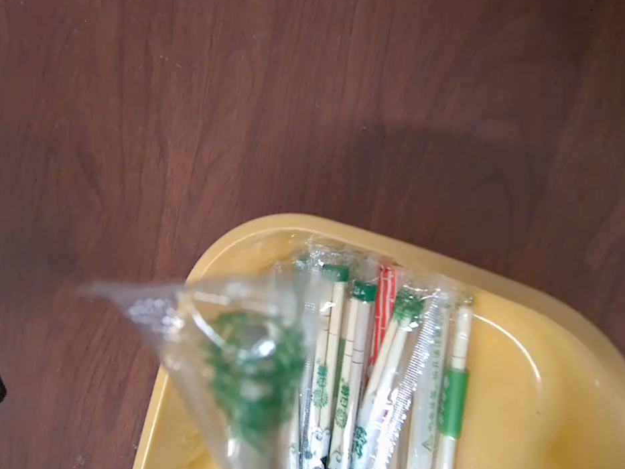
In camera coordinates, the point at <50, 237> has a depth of 27.0 centimeters.
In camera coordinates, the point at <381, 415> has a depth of 19.5 centimeters.
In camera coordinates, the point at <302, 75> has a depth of 23.3 centimeters.
